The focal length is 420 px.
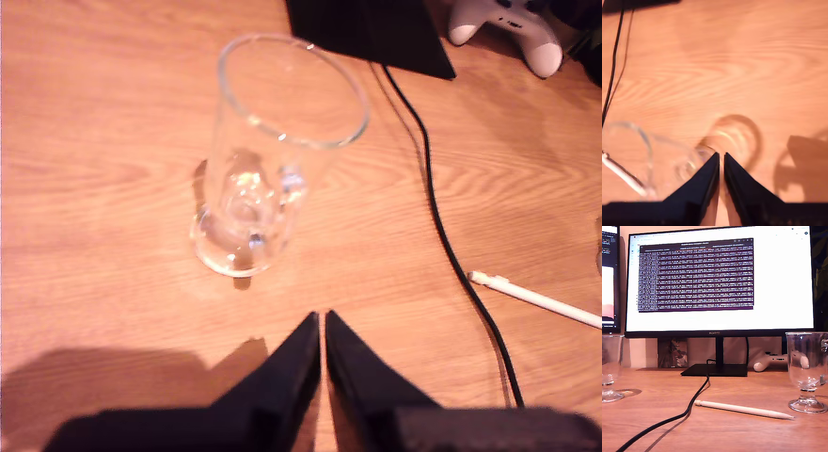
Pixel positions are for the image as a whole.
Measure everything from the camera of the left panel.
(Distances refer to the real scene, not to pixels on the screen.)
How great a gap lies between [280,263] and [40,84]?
7.44 inches

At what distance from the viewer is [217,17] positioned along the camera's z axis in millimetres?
377

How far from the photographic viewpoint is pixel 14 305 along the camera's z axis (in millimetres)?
196

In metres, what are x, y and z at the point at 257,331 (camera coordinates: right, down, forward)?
(-0.029, 0.052, 0.231)

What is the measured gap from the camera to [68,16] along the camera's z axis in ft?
1.026

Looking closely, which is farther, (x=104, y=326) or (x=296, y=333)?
(x=104, y=326)

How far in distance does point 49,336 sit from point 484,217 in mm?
312

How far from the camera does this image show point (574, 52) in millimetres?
634

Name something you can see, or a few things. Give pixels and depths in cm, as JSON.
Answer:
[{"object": "desk", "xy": [104, 141], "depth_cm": 26.3}]

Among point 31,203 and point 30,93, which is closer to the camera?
point 31,203

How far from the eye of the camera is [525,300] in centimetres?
31.3

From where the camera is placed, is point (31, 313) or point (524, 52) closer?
point (31, 313)

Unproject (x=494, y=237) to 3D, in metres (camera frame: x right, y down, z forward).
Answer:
(0.148, 0.002, 0.346)

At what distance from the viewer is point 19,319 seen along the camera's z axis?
194 mm

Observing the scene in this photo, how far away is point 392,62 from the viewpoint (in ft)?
1.422

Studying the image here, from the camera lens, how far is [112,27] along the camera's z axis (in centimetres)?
32.2

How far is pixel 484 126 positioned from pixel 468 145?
0.048 metres

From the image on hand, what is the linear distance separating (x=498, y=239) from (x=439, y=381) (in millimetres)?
144
